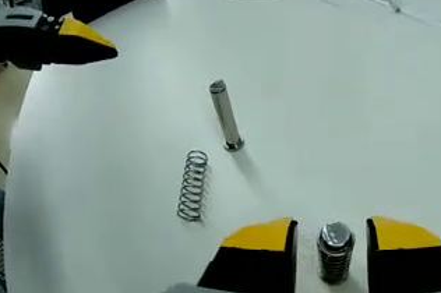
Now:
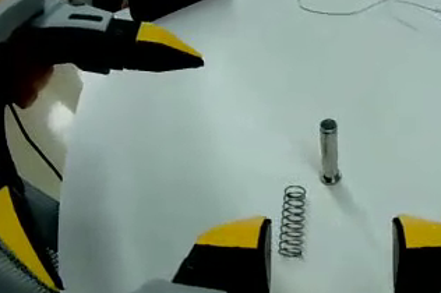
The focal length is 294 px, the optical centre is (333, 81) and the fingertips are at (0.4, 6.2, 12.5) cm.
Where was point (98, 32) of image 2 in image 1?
[28, 29]
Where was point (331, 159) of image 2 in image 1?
[228, 123]
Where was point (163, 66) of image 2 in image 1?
[85, 59]
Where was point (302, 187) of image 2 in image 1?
[203, 153]
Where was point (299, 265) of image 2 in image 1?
[198, 229]
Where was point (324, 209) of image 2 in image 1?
[227, 175]
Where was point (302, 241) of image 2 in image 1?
[202, 205]
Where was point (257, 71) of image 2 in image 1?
[182, 56]
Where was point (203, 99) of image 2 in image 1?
[131, 86]
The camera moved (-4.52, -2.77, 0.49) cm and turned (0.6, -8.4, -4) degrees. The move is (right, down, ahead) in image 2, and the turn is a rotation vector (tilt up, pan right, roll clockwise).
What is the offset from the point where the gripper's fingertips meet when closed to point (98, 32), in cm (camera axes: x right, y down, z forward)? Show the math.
Same point in image 1: (28, 29)
Lens distortion: too large to triangulate
Estimated depth ≈ 13.3 cm
Right of the camera ≈ -14.1 cm
Down from the camera ≈ -2.9 cm
Offset = (right, down, depth) - fingertips = (-14.1, -2.9, 13.3) - (0.4, 6.2, 12.5) = (-14.5, -9.1, 0.8) cm
Between the fingers? no
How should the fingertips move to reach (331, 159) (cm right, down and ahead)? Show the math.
Same point in image 1: (228, 123)
Lens distortion: too large to triangulate
Estimated depth ≈ 20.3 cm
Right of the camera = (x - centre x) × depth / focal length = (331 - 333) × 20.3 / 294 = -0.1 cm
Down from the camera = (y - centre y) × depth / focal length = (159 - 81) × 20.3 / 294 = 5.4 cm
Offset = (right, down, depth) - fingertips = (-0.1, 5.4, 20.3) - (0.4, 6.2, 12.5) = (-0.5, -0.8, 7.8) cm
Between the fingers? no
